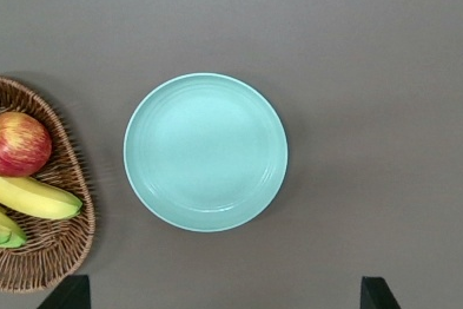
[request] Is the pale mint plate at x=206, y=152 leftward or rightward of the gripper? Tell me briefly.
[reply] Left, I think.
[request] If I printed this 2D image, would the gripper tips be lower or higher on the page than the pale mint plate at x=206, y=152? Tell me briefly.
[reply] In the 2D image, the gripper tips appear lower than the pale mint plate at x=206, y=152.
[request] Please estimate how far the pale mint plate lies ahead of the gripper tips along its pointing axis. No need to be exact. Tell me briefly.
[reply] About 406 mm, forward only.
